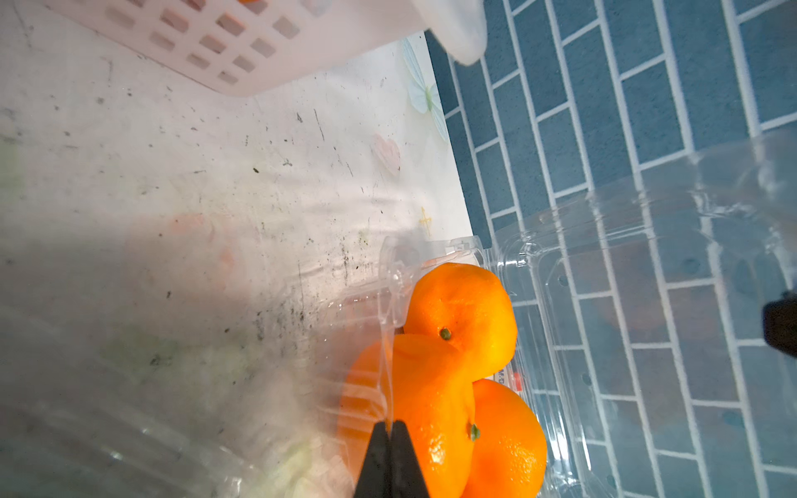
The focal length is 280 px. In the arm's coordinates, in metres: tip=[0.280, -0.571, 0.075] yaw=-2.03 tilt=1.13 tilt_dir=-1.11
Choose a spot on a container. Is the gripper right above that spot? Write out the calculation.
Container: pixel (640, 277)
Going straight down, the gripper lands at: (296, 411)
Offset right in the image ~ 0.331 m
Offset up in the image ~ 0.109 m
Image right, in the arm's axes = (cos(yaw), sin(yaw)) = (cos(-2.03), sin(-2.03)) = (-0.443, -0.896)
Image up, in the arm's axes = (-sin(yaw), cos(yaw)) = (0.896, -0.443)
Move = offset right * image right + offset up * image up = 0.331 * (-0.443, -0.896) + 0.109 * (0.896, -0.443) = (-0.049, -0.345) m
New position = tip + move = (0.280, -0.571) + (-0.049, -0.345) = (0.231, -0.916) m
Distance to move = sqrt((-0.049)**2 + (-0.345)**2) = 0.348 m
Lined up (within 0.02 m)? 0.348 >= 0.02, so no
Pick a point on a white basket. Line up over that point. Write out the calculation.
White basket: pixel (242, 47)
Going straight down, the gripper lands at: (296, 411)
Offset right in the image ~ -0.061 m
Offset up in the image ~ 0.117 m
Image right, in the arm's axes = (cos(yaw), sin(yaw)) = (cos(-2.03), sin(-2.03)) = (-0.443, -0.896)
Image up, in the arm's axes = (-sin(yaw), cos(yaw)) = (0.896, -0.443)
Move = offset right * image right + offset up * image up = -0.061 * (-0.443, -0.896) + 0.117 * (0.896, -0.443) = (0.132, 0.003) m
New position = tip + move = (0.280, -0.571) + (0.132, 0.003) = (0.412, -0.568) m
Distance to move = sqrt(0.132**2 + 0.003**2) = 0.132 m
Lined up before the move (within 0.02 m)? 0.132 >= 0.02, so no
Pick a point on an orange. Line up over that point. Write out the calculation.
Orange: pixel (460, 305)
Going straight down, the gripper lands at: (296, 411)
Offset right in the image ~ 0.057 m
Offset up in the image ~ 0.047 m
Image right, in the arm's axes = (cos(yaw), sin(yaw)) = (cos(-2.03), sin(-2.03)) = (-0.443, -0.896)
Image up, in the arm's axes = (-sin(yaw), cos(yaw)) = (0.896, -0.443)
Move = offset right * image right + offset up * image up = 0.057 * (-0.443, -0.896) + 0.047 * (0.896, -0.443) = (0.017, -0.072) m
New position = tip + move = (0.280, -0.571) + (0.017, -0.072) = (0.297, -0.643) m
Distance to move = sqrt(0.017**2 + (-0.072)**2) = 0.074 m
Lined up before the move (within 0.02 m)? 0.074 >= 0.02, so no
